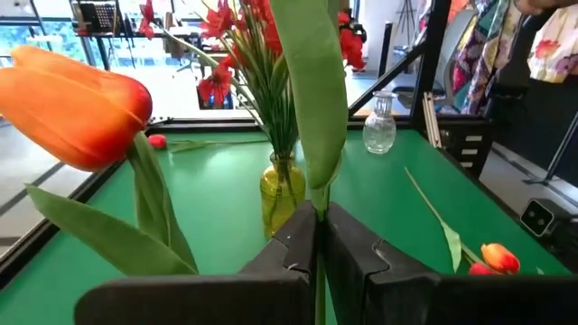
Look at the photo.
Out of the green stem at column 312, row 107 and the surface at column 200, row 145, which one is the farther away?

The surface at column 200, row 145.

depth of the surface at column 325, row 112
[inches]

3.6in.

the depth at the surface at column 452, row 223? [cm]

46.8cm.

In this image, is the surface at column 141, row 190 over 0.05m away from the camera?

Yes.

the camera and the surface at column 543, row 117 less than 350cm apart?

Yes.

